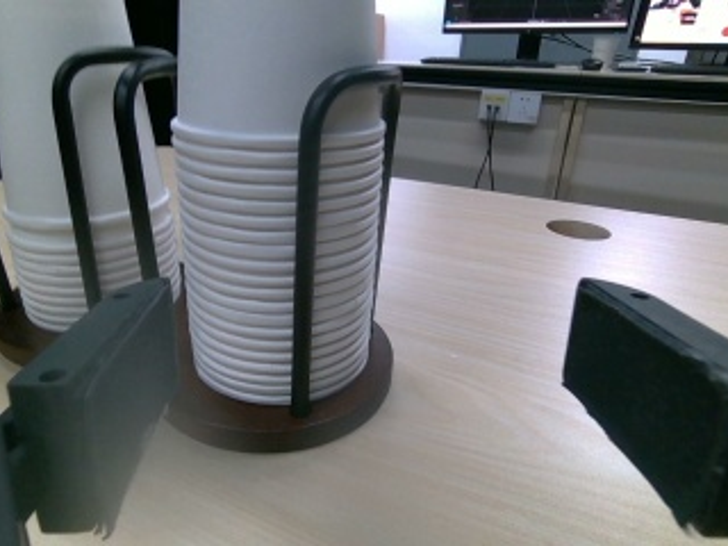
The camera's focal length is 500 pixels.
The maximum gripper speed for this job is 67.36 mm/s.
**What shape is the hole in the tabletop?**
The hole in the tabletop is round.

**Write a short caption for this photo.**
Stacks of white cups stand in dark holders on a light wooden table, seen between two gripper fingers.

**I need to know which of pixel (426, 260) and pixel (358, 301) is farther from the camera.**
pixel (426, 260)

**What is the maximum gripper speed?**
67.36 mm/s

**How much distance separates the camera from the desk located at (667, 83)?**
129.1 centimeters

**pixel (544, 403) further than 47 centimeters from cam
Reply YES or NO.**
NO

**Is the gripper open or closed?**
It is open.

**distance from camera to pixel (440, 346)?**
24.8 centimeters

